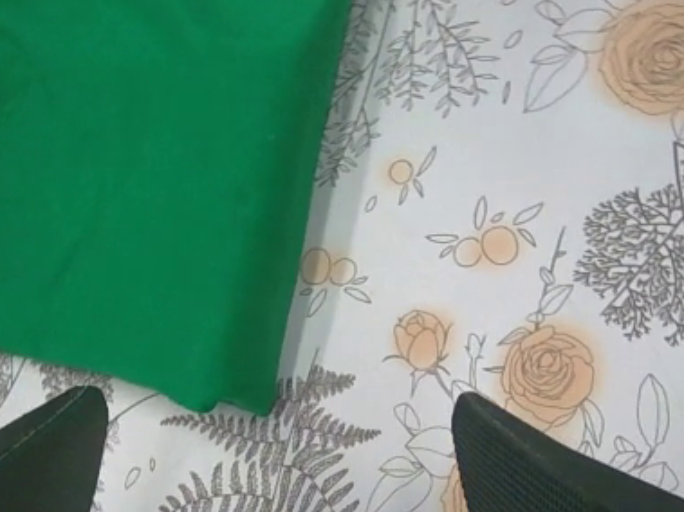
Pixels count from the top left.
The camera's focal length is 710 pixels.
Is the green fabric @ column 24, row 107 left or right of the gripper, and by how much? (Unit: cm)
Left 10.3 centimeters
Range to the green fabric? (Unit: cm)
28.6 centimeters
